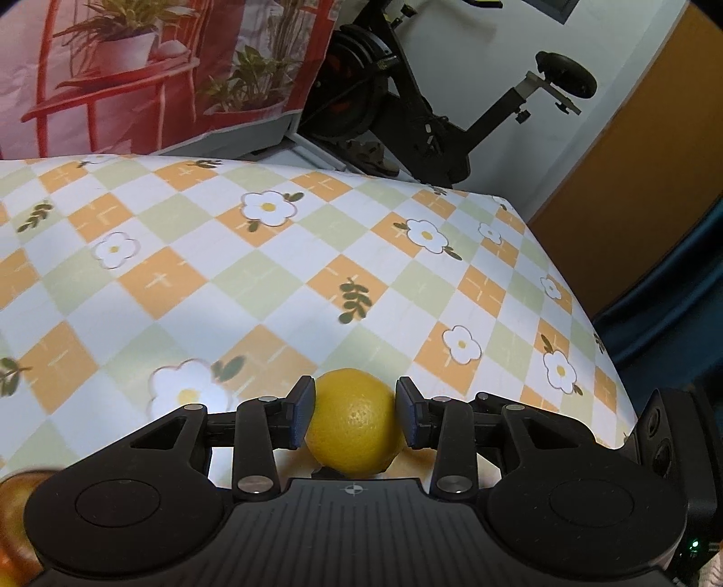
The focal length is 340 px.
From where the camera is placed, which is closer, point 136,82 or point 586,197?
point 136,82

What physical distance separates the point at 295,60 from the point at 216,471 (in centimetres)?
112.0

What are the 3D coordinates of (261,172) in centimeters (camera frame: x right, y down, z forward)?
(-10.2, -14.7, 34.4)

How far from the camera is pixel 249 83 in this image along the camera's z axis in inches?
31.51

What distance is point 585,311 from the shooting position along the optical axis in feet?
2.496

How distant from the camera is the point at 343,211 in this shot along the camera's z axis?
1.129 ft

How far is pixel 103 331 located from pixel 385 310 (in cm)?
22.2

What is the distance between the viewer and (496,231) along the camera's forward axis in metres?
0.439

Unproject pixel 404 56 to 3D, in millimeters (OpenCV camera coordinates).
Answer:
(171, -852, 919)

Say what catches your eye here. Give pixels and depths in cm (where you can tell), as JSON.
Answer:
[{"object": "table", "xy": [253, 280], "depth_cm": 25.6}, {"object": "orange-brown wall panel", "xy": [642, 149]}, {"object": "round yellow citrus fruit", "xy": [355, 429], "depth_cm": 14.3}, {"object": "black exercise bike", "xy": [407, 104], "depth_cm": 98.3}]

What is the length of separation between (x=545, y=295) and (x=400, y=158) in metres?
0.940

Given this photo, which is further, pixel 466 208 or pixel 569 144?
pixel 569 144

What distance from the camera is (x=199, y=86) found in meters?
0.667

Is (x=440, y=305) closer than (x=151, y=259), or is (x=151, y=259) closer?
(x=151, y=259)

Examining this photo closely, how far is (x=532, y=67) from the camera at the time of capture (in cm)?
87.9

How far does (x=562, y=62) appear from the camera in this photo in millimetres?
590

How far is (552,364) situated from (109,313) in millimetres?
410

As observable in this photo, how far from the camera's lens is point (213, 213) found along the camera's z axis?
282 millimetres
